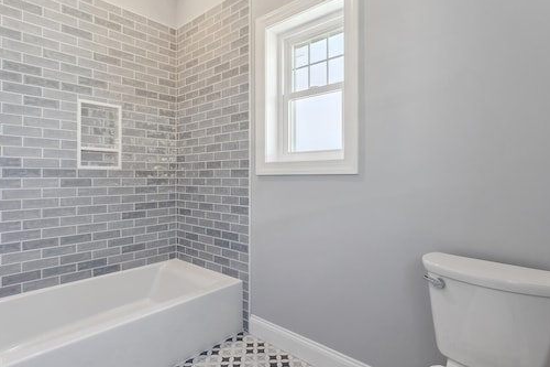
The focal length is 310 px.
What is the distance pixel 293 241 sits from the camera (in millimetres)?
2001

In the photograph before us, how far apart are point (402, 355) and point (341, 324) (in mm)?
344

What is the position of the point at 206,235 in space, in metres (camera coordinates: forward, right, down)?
(2.58, -0.57, 0.43)

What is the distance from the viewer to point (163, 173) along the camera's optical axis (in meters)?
2.76

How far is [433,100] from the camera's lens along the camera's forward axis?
1.42m

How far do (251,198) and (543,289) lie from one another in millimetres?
1622

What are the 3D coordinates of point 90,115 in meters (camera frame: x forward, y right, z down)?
(2.30, -1.37, -0.51)

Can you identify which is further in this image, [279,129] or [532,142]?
[279,129]

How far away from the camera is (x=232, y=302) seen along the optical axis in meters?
2.24

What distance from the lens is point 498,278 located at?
1094mm

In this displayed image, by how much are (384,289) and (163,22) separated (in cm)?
274

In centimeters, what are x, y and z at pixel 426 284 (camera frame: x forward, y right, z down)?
(147, 71, 47)

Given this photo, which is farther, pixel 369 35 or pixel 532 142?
pixel 369 35

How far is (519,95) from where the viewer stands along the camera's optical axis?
47.9 inches

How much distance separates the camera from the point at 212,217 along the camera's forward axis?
2.51m

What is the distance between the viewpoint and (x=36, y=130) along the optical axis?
2.04 metres

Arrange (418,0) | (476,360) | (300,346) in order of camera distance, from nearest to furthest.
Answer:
(476,360)
(418,0)
(300,346)

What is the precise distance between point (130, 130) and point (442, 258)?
7.73 feet

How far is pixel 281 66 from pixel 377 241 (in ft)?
4.40

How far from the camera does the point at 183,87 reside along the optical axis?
276 centimetres

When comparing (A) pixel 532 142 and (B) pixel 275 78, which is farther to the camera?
(B) pixel 275 78

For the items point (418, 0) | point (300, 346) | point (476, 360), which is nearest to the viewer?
point (476, 360)

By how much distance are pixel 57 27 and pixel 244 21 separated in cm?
128
